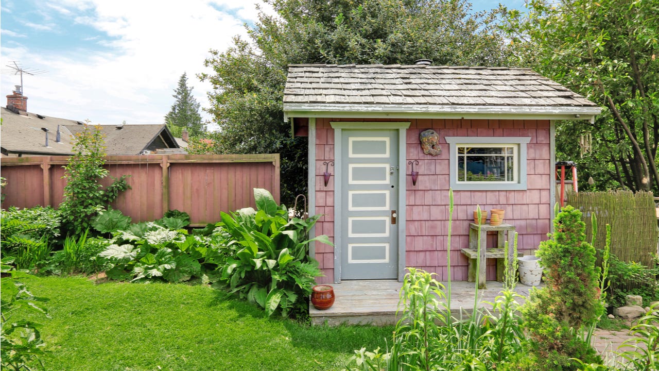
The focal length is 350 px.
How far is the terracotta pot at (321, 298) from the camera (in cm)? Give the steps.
Opposite edges: (322, 284), (322, 309)
Physical size: about 27.6 cm
Apparent size = 309 - 284 = 25 px
Depth = focal length * physical size / apparent size = 350 * 27.6 / 25 = 386.4 cm
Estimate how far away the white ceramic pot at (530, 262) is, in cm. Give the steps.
Opposite edges: (518, 262), (538, 262)
Physical size: about 26.8 cm
Apparent size = 538 - 518 = 20 px
Depth = focal length * physical size / apparent size = 350 * 26.8 / 20 = 469.0 cm
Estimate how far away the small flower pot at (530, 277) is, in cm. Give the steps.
Opposite edges: (518, 270), (543, 270)
Physical size: about 32.4 cm
Apparent size = 543 - 518 = 25 px
Depth = focal length * physical size / apparent size = 350 * 32.4 / 25 = 453.6 cm
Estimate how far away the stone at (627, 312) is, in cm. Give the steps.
Opposite edges: (613, 313), (645, 311)
Physical size: about 39.4 cm
Apparent size = sqrt((645 - 613)^2 + (313 - 311)^2) = 32 px
Depth = focal length * physical size / apparent size = 350 * 39.4 / 32 = 430.9 cm
